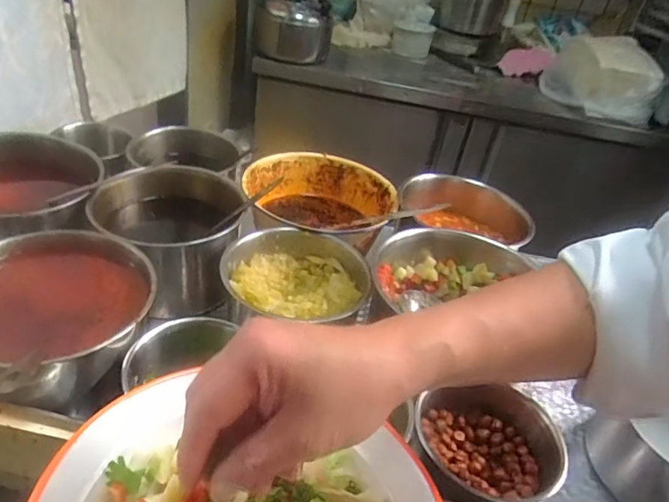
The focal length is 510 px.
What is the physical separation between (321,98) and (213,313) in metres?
1.158

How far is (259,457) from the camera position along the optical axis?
9.02 inches

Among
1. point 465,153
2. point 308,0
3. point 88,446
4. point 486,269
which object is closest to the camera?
point 88,446

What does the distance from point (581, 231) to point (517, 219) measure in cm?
98.8

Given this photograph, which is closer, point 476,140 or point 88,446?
point 88,446

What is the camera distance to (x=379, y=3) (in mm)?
1897

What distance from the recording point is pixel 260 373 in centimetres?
22.5

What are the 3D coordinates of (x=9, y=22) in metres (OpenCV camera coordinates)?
(-0.420, -0.295, 0.636)

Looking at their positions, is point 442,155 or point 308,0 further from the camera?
point 442,155

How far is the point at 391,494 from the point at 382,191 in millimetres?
452

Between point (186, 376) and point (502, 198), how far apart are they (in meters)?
0.522

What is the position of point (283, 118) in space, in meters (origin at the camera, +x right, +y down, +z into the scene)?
(-0.176, -0.455, 1.738)

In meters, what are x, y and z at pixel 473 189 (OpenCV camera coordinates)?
(0.193, -0.086, 0.724)

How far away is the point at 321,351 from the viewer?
233 millimetres

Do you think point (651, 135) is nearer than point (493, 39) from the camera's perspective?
Yes

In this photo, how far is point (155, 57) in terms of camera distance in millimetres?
1035

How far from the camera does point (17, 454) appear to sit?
0.386 meters

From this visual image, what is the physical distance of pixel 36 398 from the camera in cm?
39.2

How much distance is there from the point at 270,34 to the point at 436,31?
63.9 cm

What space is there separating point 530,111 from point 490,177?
0.224 meters

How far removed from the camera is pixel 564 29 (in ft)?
6.471

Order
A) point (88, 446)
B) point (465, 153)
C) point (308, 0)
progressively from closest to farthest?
point (88, 446) → point (308, 0) → point (465, 153)

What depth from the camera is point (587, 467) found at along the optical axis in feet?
1.639
